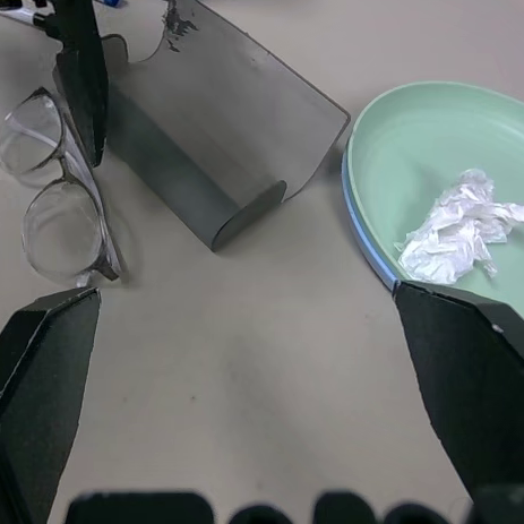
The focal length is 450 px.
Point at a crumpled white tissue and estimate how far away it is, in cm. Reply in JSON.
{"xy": [461, 223], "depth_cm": 23.9}
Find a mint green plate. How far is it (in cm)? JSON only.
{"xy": [405, 129], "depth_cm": 28.9}
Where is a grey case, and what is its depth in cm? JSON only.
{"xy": [213, 129], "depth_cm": 25.7}
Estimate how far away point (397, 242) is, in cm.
24.8
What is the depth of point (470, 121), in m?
0.303
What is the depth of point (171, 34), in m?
0.271
